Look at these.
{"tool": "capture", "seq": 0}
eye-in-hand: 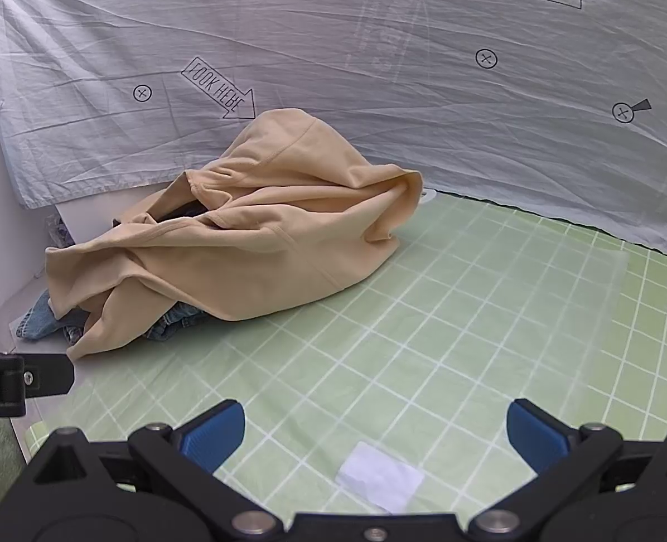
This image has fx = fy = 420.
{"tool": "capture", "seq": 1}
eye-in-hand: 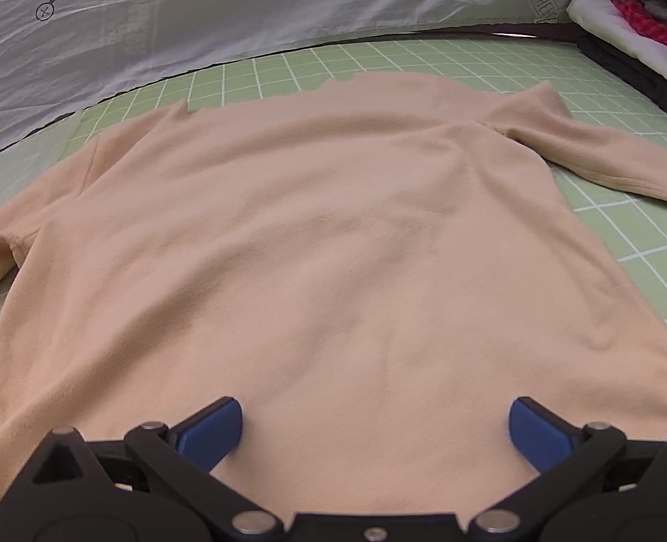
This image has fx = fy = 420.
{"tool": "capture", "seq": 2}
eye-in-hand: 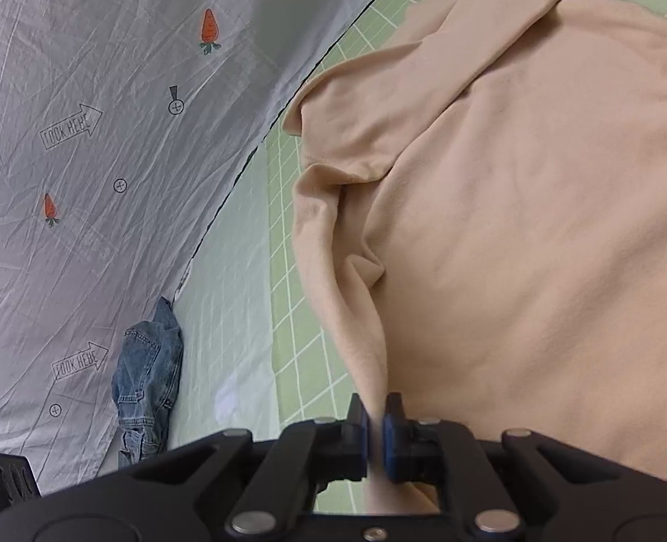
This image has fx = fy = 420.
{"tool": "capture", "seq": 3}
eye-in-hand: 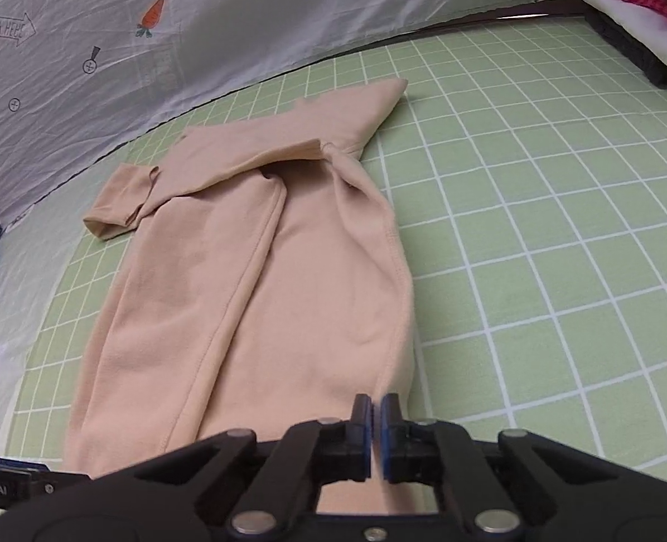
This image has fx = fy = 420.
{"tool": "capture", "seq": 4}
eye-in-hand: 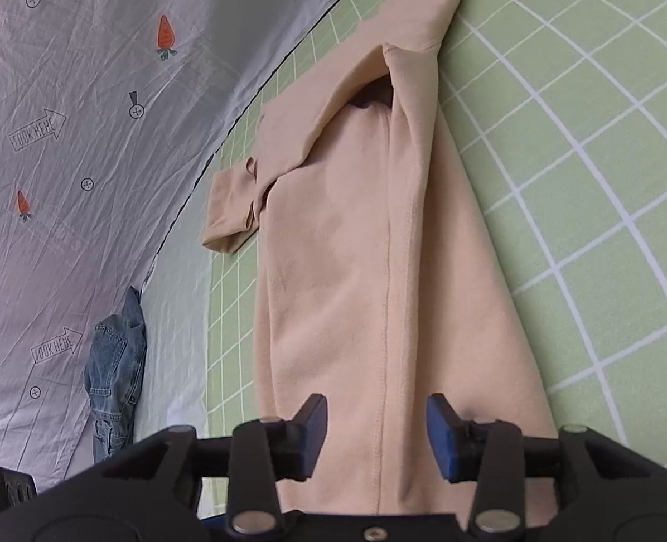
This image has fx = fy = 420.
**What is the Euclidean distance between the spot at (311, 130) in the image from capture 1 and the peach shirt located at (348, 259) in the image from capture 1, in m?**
0.131 meters.

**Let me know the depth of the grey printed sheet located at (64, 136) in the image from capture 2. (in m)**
0.613 meters.

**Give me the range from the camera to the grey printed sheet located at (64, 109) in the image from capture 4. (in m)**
0.564 meters.

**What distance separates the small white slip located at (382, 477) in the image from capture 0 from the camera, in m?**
0.279 meters.

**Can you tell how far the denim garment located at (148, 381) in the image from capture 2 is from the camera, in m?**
0.573 meters.

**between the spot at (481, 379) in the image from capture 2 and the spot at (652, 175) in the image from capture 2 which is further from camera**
The spot at (481, 379) in the image from capture 2.

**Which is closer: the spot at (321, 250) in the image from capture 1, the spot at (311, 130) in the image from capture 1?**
The spot at (321, 250) in the image from capture 1.

